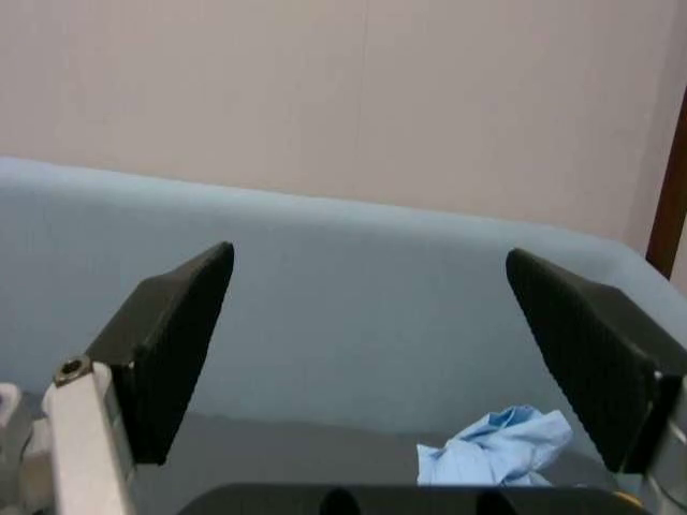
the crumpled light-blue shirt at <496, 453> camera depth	48.5 centimetres
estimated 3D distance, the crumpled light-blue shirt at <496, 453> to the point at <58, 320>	87.5 centimetres
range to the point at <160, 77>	79.1 centimetres
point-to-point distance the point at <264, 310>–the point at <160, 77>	46.8 centimetres
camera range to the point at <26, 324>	74.4 centimetres
